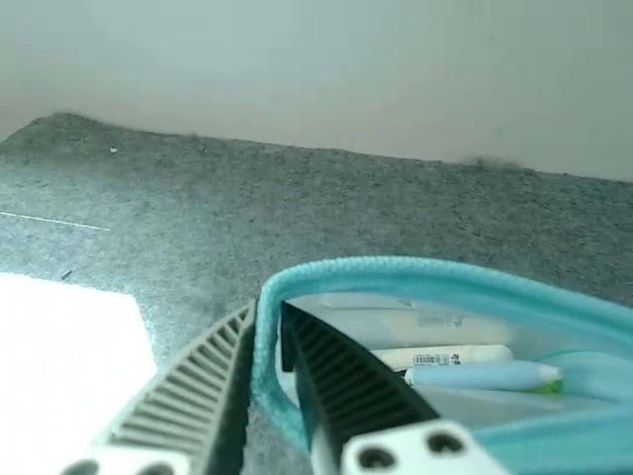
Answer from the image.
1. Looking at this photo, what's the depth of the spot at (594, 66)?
44.5 cm
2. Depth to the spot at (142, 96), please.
56.0 cm
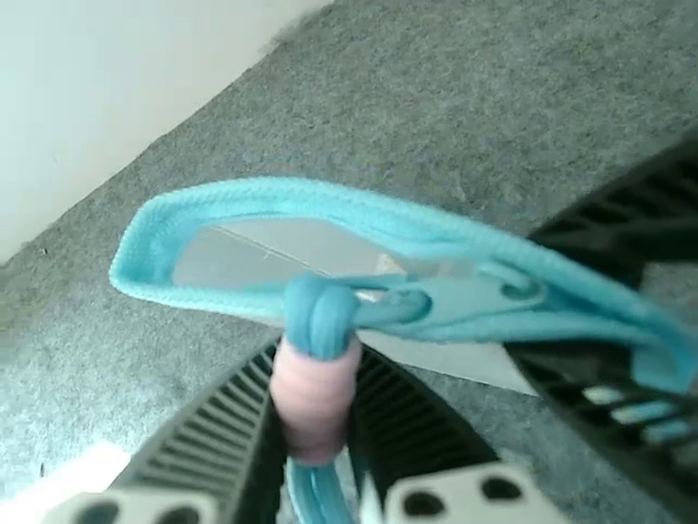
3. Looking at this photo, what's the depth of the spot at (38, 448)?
37.9 cm
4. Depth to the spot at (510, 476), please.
7.6 cm
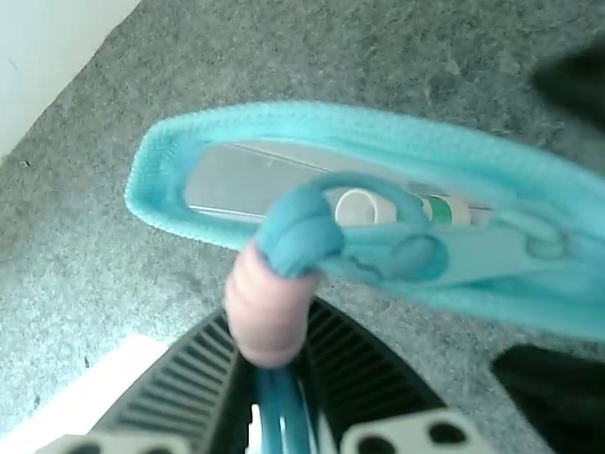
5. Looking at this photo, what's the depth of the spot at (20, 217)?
42.3 cm
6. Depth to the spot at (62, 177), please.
40.5 cm
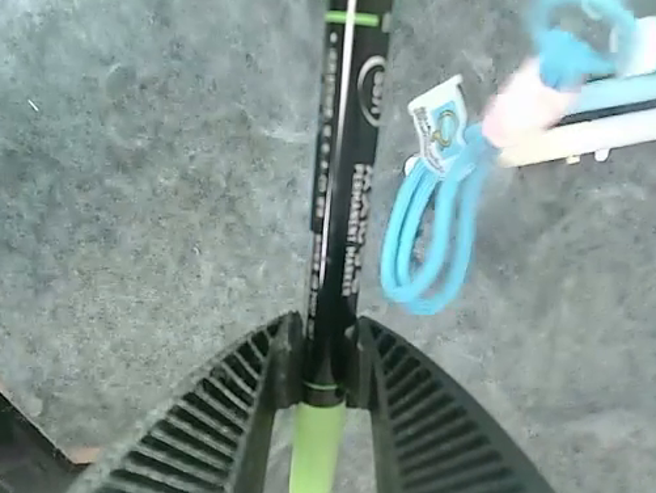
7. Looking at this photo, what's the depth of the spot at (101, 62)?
22.2 cm
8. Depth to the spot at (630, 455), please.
27.1 cm
